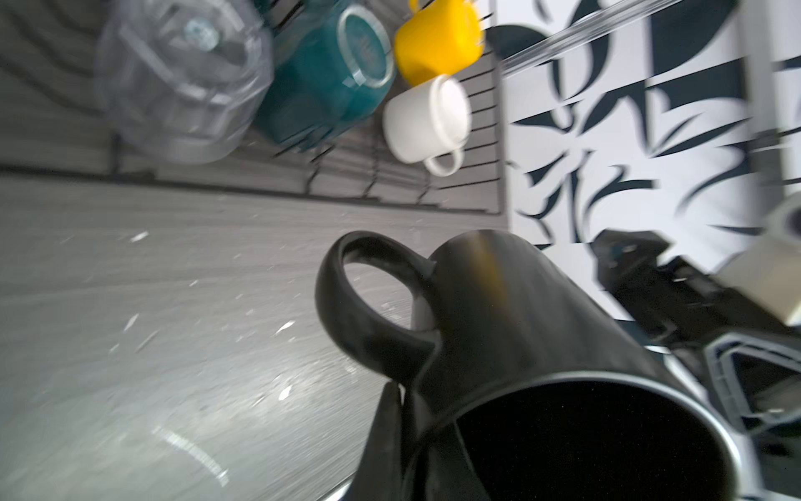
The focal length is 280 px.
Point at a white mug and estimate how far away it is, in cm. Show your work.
Location: (426, 115)
Opposite edges: (390, 150), (470, 112)
Size in the image = sqrt((470 - 390)**2 + (150 - 112)**2) = 89 px
True size ~ 10.9 cm
Depth = focal length * true size / size in the image = 280 * 10.9 / 89 = 34.3 cm
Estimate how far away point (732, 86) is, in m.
0.512
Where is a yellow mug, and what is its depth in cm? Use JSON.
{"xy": [440, 39], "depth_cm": 33.7}
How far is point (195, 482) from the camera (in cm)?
21.7
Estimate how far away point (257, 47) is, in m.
0.154
